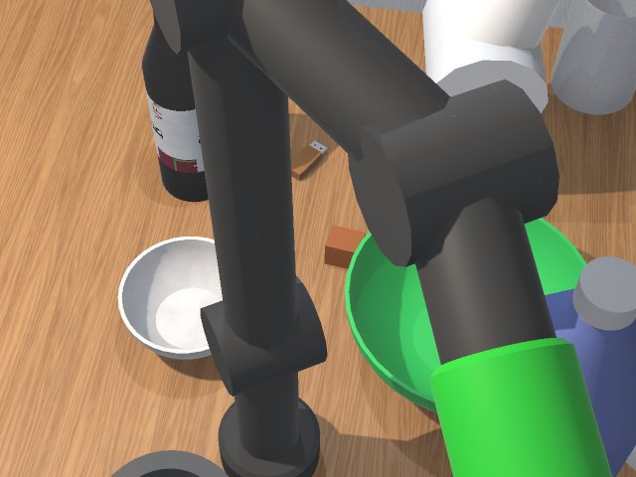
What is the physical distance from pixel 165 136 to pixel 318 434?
0.27 m

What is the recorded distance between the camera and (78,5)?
103.0 cm

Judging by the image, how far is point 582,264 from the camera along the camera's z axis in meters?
0.78

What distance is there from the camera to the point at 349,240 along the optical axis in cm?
84.1

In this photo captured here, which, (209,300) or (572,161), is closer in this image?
(209,300)

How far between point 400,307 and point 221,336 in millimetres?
265

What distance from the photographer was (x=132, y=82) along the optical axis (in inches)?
38.24

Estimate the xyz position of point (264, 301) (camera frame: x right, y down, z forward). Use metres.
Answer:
(-0.028, 0.033, 0.560)

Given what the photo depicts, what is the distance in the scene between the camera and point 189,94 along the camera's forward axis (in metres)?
0.79

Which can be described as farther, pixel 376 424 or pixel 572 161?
pixel 572 161

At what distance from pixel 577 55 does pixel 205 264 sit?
1.204 feet

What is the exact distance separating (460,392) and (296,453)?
386 mm

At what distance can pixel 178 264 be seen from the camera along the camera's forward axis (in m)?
0.83

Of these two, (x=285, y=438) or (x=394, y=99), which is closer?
(x=394, y=99)

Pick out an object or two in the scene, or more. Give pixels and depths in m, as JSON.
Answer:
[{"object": "bowl", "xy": [171, 296], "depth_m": 0.835}, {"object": "block", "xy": [342, 245], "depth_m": 0.839}, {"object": "plug", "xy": [307, 160], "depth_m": 0.908}]

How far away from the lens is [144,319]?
81.4cm

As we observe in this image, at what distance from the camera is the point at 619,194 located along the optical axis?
2.965ft

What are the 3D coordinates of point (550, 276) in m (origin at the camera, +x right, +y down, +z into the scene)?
(0.178, 0.029, 0.816)
